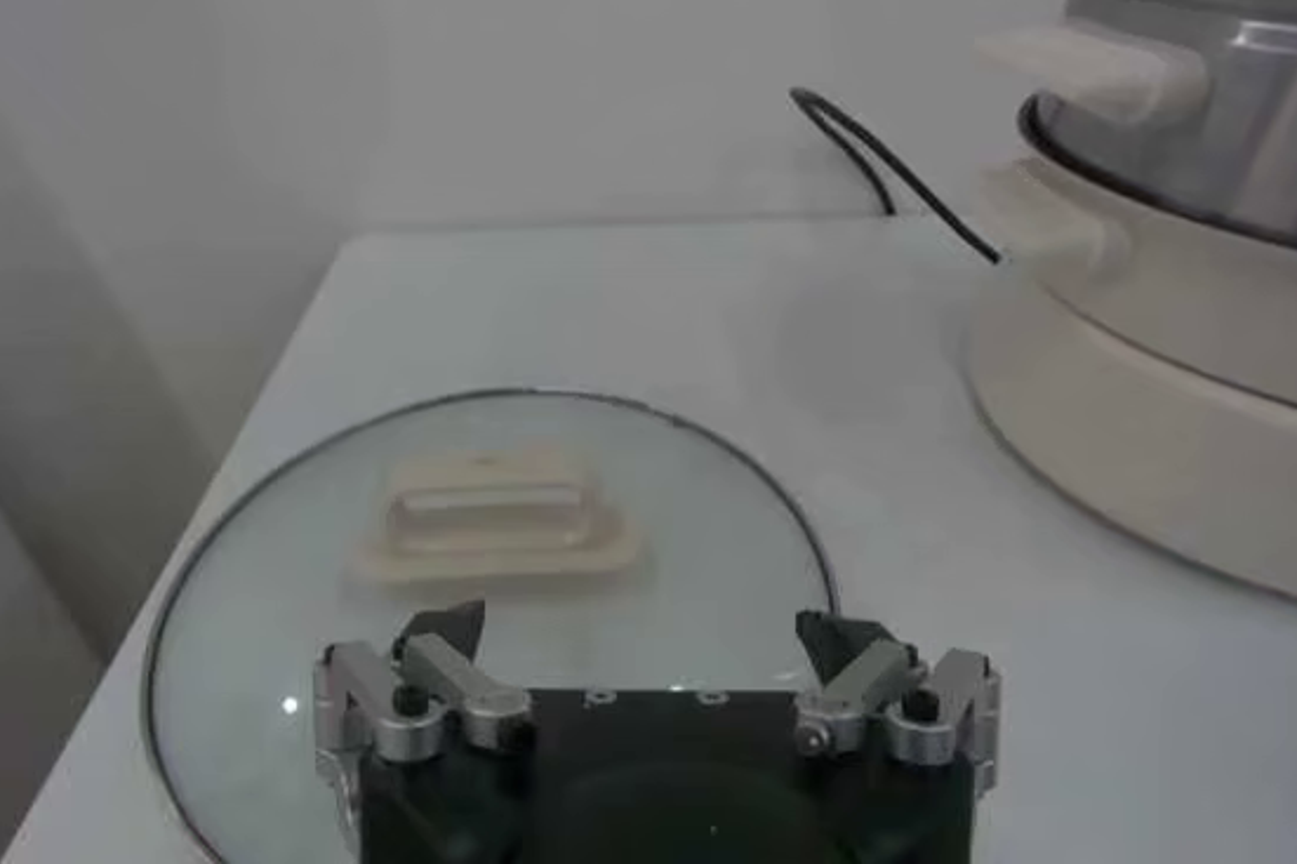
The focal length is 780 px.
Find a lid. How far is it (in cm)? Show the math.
Location: (674, 615)
Edge pixels: (145, 721), (774, 483)
Size in the image = sqrt((774 - 145)^2 + (721 - 483)^2) = 673 px
True size ≈ 28.8 cm
Depth = focal length * true size / size in the image = 780 * 28.8 / 673 = 33.4 cm
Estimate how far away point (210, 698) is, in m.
0.29
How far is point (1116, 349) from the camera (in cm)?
33.6
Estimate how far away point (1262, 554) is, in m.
0.33
